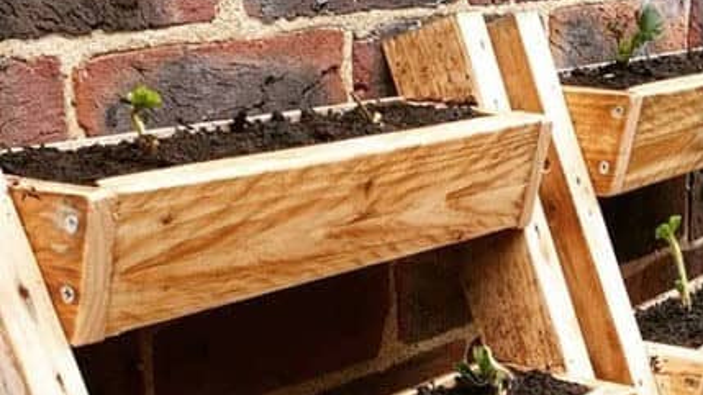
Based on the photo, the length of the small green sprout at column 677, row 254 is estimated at 0.07m.
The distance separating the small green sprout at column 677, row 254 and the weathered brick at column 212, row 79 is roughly 0.46m.
